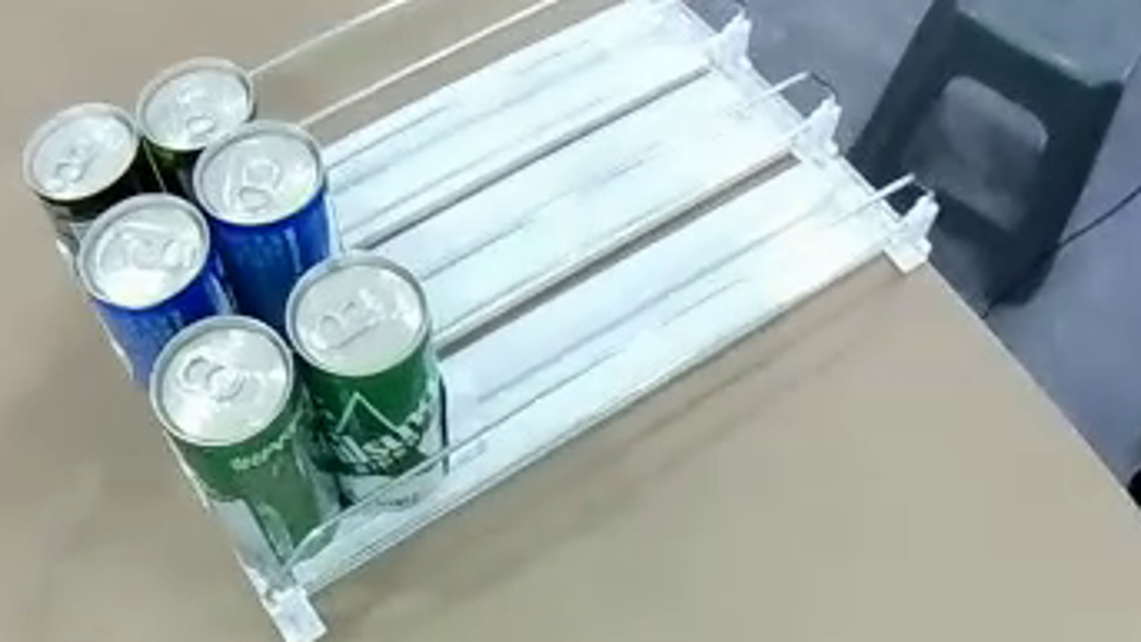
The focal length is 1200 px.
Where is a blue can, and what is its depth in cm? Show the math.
Pixel: (264, 177)
Edge pixels: (216, 245), (329, 204)
Span in the image = √((329 - 216)² + (245 - 204)²) = 120 px
True span ≈ 4.7 cm
Distance = focal length × true span / span in the image = 1200 × 4.7 / 120 = 47.0 cm
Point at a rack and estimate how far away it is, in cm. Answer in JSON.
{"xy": [610, 201], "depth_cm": 60.5}
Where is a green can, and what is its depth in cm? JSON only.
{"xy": [360, 317], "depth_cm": 42.6}
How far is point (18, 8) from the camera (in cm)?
69.2
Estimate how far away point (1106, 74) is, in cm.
123.7
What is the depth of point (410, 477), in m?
0.500
